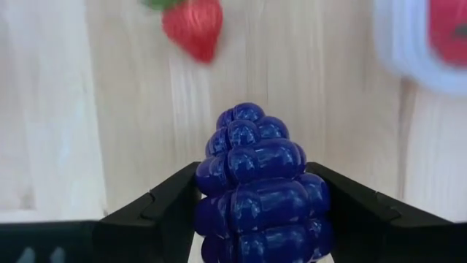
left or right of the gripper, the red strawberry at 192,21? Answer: Left
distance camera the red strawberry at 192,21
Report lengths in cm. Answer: Approximately 11 cm
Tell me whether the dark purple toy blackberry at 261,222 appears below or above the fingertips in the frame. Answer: Below
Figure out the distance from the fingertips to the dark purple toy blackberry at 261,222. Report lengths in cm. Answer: Approximately 4 cm
